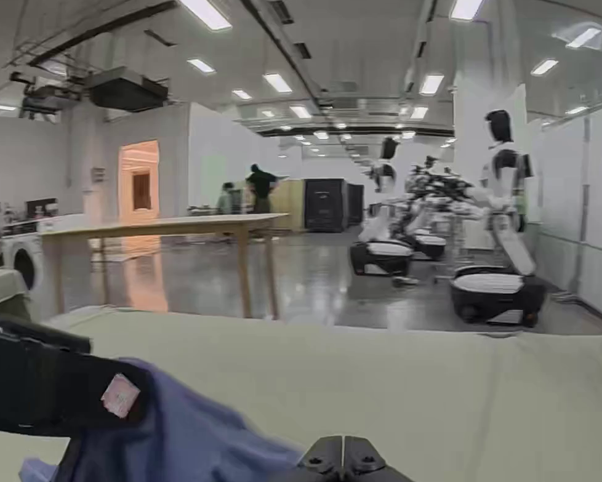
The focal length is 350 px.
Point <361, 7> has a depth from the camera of 6.180 m.
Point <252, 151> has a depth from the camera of 8.539 m.
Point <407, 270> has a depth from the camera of 3.681 m.
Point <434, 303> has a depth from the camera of 2.773 m.
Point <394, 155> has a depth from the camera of 3.796 m.
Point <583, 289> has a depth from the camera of 2.398 m.
